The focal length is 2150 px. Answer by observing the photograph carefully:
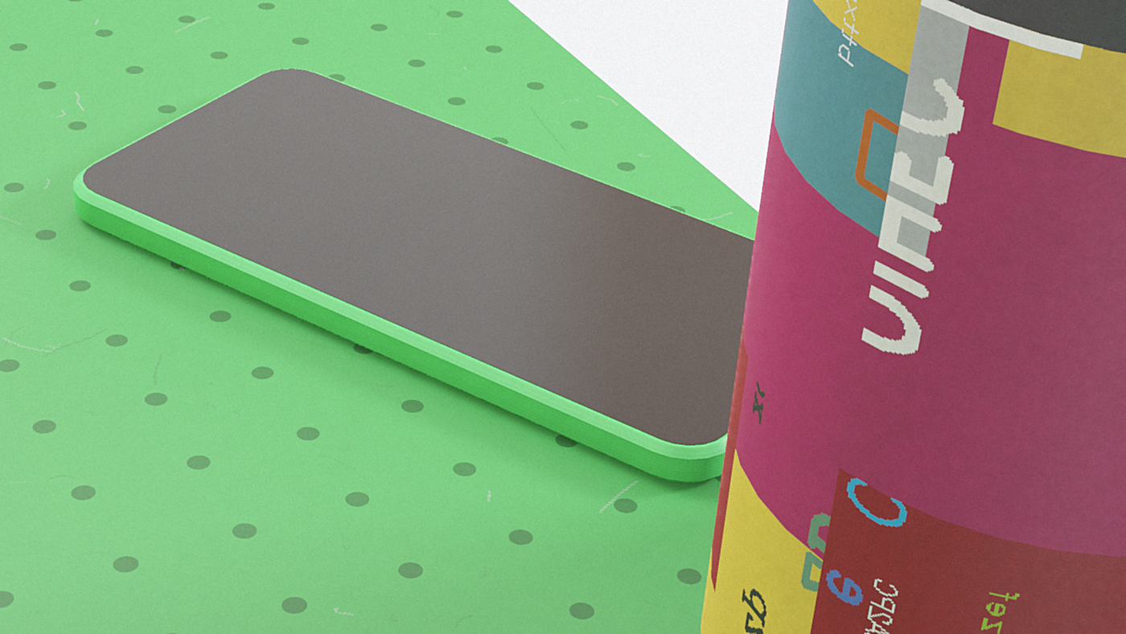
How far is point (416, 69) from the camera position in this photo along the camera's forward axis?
521mm

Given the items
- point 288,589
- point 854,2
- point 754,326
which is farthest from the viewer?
point 288,589

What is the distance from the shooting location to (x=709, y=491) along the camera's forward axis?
389 mm

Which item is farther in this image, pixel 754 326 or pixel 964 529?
pixel 754 326

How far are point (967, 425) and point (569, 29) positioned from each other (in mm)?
329

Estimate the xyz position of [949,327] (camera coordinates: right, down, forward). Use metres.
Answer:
(0.041, 0.001, 0.226)

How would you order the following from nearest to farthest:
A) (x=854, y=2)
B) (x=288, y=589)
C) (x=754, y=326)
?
(x=854, y=2) < (x=754, y=326) < (x=288, y=589)

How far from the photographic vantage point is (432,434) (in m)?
0.40

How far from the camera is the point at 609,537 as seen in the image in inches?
14.79

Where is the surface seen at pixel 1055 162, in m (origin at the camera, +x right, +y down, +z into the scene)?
(0.048, -0.015, 0.211)

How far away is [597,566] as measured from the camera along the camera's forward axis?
369mm

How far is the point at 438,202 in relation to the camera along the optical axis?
1.482 ft

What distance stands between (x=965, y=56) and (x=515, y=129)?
0.958 ft

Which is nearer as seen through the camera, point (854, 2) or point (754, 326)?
point (854, 2)

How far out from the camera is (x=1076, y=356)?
0.22 metres

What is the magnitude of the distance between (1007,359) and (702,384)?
0.18 meters

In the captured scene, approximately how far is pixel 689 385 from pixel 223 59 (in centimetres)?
17.3

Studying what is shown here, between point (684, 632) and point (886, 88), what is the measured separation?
0.16 meters

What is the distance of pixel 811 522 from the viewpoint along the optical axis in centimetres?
25.2

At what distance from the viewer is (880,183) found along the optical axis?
0.23 m

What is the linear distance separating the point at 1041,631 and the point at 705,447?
0.15m

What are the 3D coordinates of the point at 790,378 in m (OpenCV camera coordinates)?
(0.026, 0.007, 0.248)
